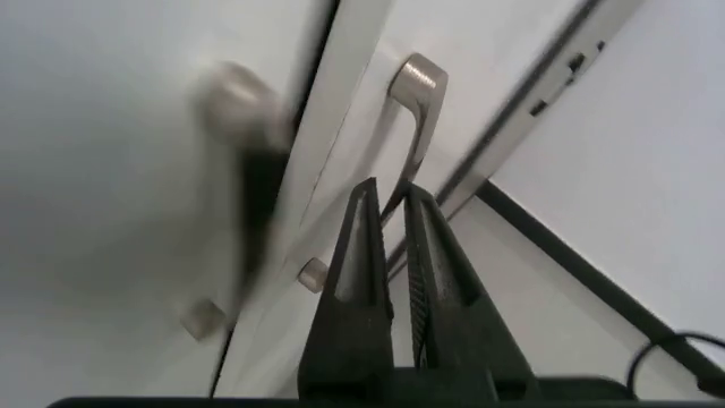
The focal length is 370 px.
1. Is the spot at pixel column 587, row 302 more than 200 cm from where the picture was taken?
no
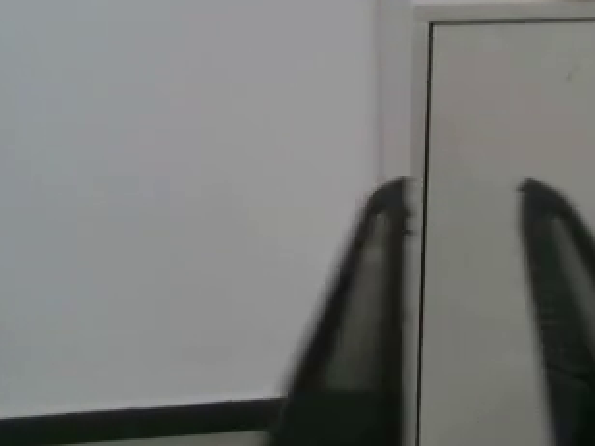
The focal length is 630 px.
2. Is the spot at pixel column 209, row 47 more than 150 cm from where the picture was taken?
no
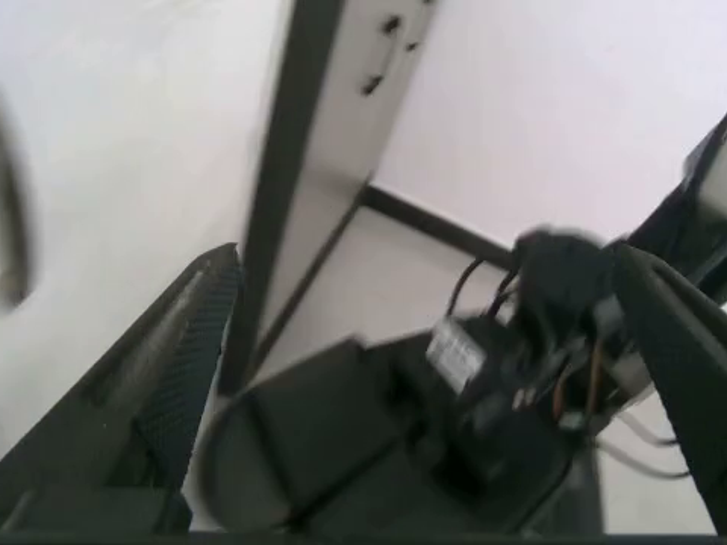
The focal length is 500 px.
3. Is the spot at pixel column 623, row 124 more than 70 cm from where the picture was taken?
yes
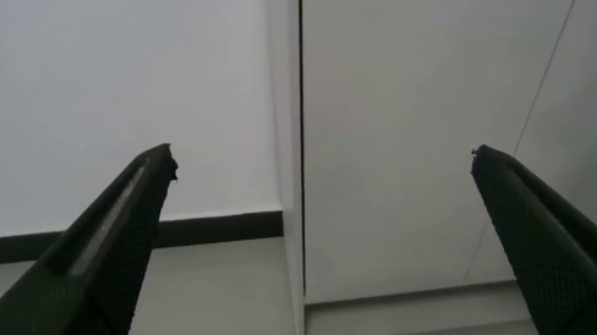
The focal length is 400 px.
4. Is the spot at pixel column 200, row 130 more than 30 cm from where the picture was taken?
yes
